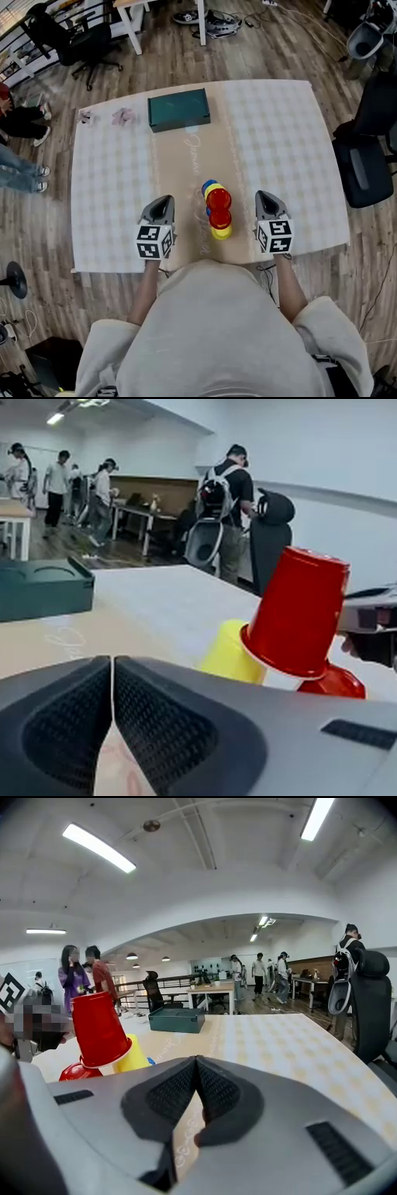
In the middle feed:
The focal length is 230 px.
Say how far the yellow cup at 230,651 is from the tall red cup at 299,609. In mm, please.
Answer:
65 mm
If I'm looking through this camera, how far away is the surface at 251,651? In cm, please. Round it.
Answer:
18 cm
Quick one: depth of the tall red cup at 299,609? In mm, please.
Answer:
161 mm
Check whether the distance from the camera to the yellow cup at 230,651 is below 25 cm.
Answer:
yes
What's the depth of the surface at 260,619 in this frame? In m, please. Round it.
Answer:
0.18 m
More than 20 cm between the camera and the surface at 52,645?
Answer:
yes
